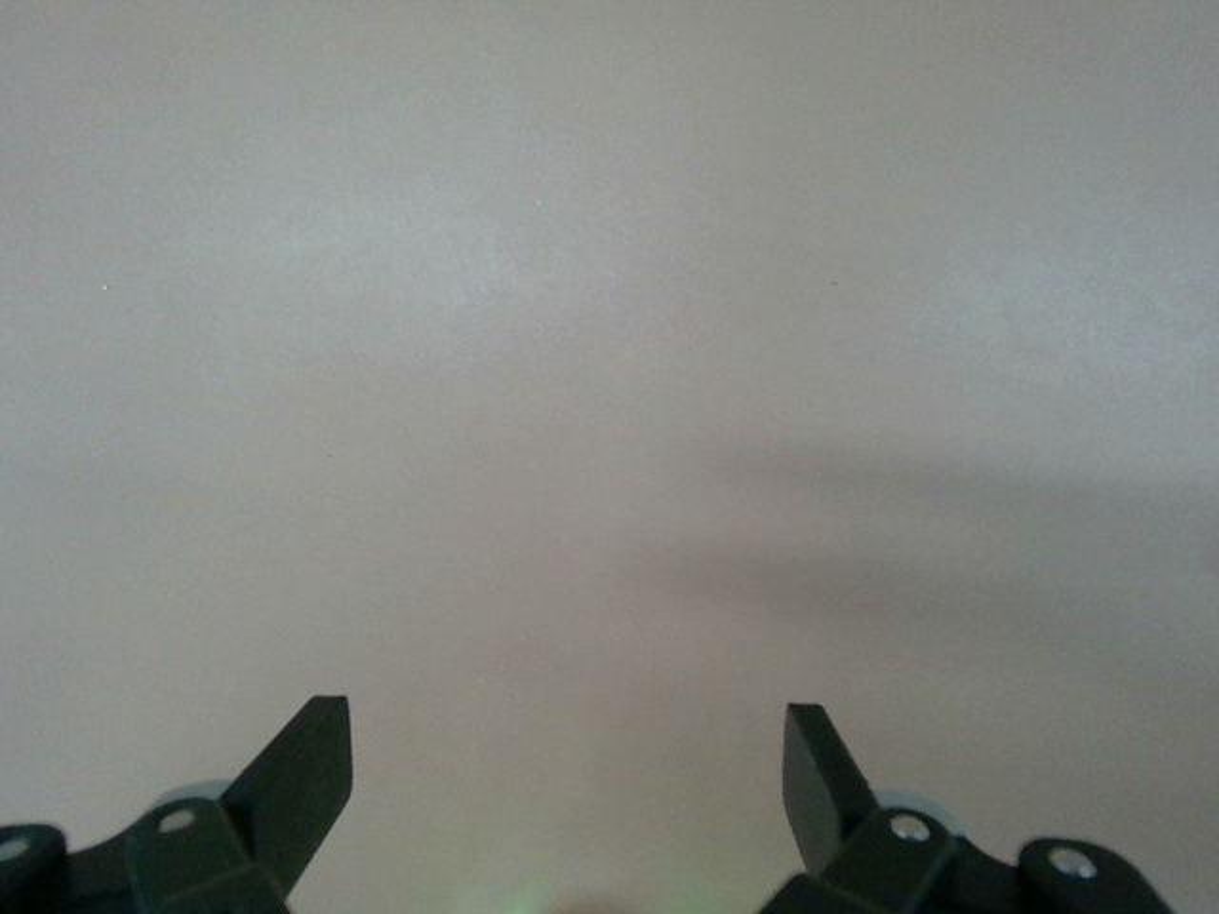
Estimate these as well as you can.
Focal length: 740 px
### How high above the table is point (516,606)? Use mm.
0

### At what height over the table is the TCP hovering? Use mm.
457

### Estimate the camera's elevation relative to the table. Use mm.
609

